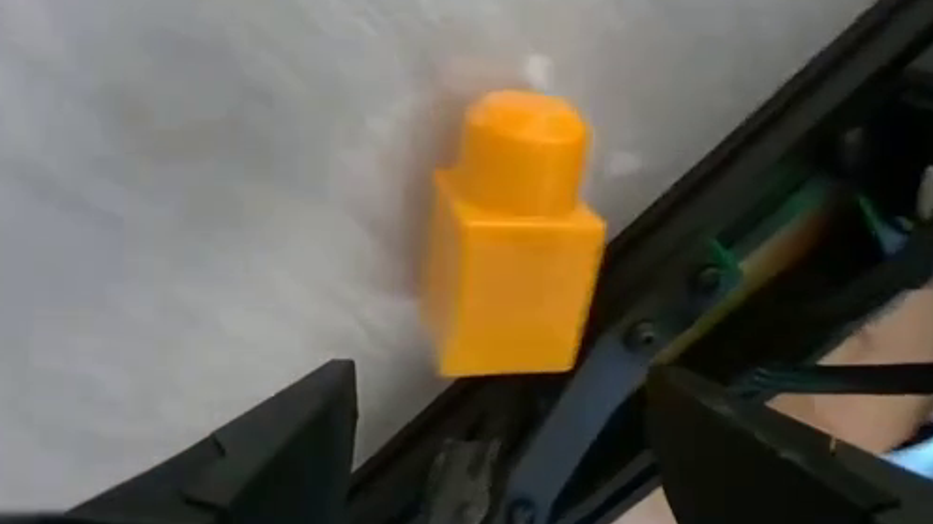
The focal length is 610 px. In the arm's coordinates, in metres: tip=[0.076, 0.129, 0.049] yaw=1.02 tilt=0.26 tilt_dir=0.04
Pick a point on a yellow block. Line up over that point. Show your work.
Yellow block: pixel (515, 228)
Going straight down, the gripper lands at: (481, 297)
Error right in the image ≈ 0.008 m
Error up in the image ≈ 0.016 m
Image right, in the arm's axes = (cos(yaw), sin(yaw)) = (cos(1.02), sin(1.02)) = (0.523, 0.852)
Image up, in the arm's axes = (-sin(yaw), cos(yaw)) = (-0.852, 0.523)
Move = error right × image right + error up × image up = 0.008 × (0.523, 0.852) + 0.016 × (-0.852, 0.523) = (-0.009, 0.015) m
Target = tip + move = (0.076, 0.129) + (-0.009, 0.015) = (0.067, 0.144) m
Length of the move = √((-0.009)² + 0.015²) = 0.017 m
Already lined up (within 0.02 m)? 0.017 < 0.02, so yes
